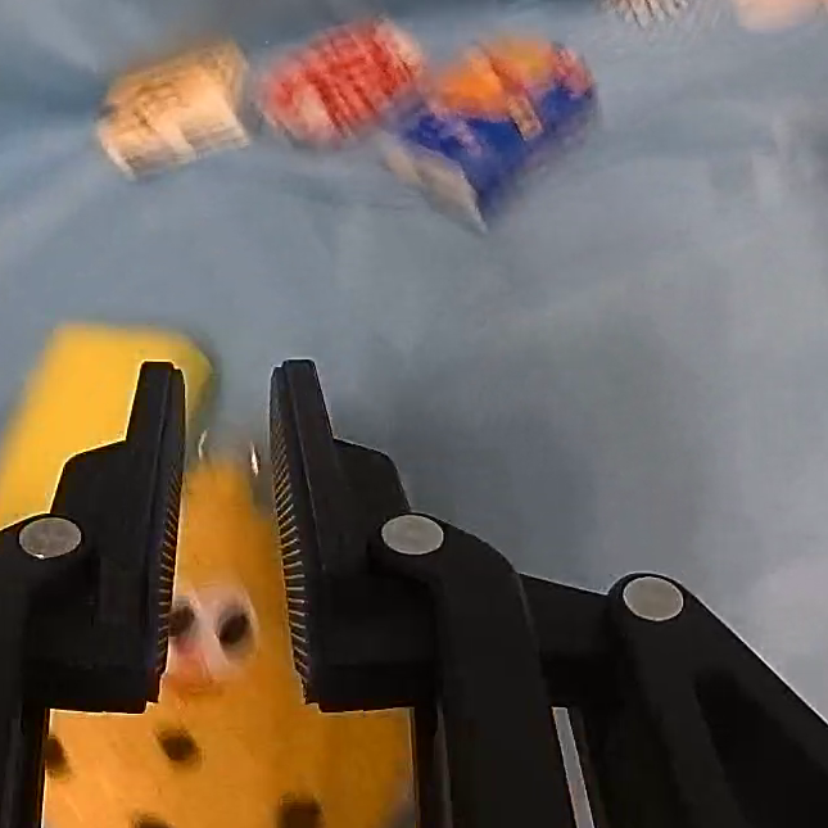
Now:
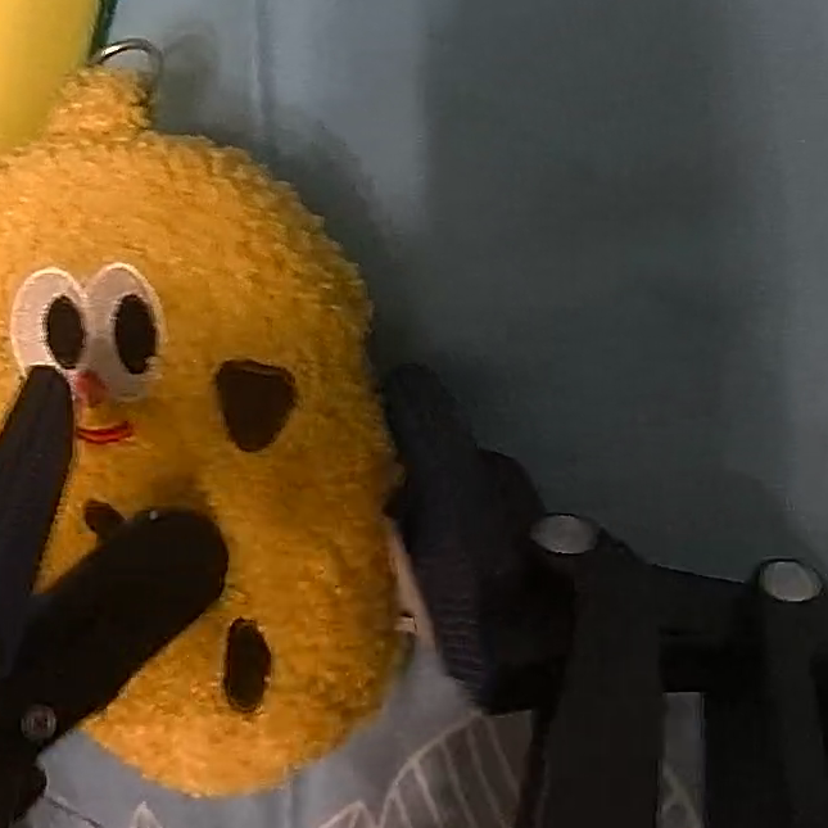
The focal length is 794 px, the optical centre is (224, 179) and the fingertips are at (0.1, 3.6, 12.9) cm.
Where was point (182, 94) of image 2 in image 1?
[268, 485]
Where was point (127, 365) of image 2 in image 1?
[227, 655]
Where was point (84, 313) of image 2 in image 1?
[197, 616]
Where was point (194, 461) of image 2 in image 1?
[271, 717]
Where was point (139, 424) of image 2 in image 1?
[229, 691]
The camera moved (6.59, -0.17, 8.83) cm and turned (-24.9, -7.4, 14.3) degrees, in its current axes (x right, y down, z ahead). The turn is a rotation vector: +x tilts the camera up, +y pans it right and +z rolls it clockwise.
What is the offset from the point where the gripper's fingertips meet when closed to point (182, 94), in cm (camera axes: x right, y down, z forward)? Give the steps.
Match in image 1: (268, 485)
Lens distortion: noticeable, but triangulation still works here
Without the rotation = (268, 485) rotated by (24.9, 7.4, -14.3) degrees = (396, 99)
Parallax in x = 396 − 182 = 214 px
Pixels from centre = 396 − 224 = 172 px
Depth = (focal length × move right − pixels from centre × move ahead) / parallax = (794 × 6.59 − 172 × 8.83) / 214 = (5232.46 − 1518.76) / 214 = 3713.7 / 214 = 17.4 cm
Right of the camera = (x − centre x) × depth / focal length = (182 − 224) × 17.4 / 794 = -0.9 cm
Down from the camera = (y − centre y) × depth / focal length = (94 − 179) × 17.4 / 794 = -1.9 cm
From the fingertips = (right, down, depth) − fingertips = (-0.9, -1.9, 17.4) − (0.1, 3.6, 12.9) = (-1.0, -5.5, 4.5) cm
Would closing now pinch that exact spot? no
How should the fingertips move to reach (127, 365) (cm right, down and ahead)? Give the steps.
Match in image 1: (227, 655)
Lens distortion: too large to triangulate
Depth ≈ 12.5 cm
Right of the camera = (x − centre x) × depth / focal length = (127 − 224) × 12.5 / 794 = -1.5 cm
Down from the camera = (y − centre y) × depth / focal length = (365 − 179) × 12.5 / 794 = 2.9 cm
From the fingertips = (right, down, depth) − fingertips = (-1.5, 2.9, 12.5) − (0.1, 3.6, 12.9) = (-1.6, -0.7, -0.4) cm
Would closing now pinch that exact spot? yes
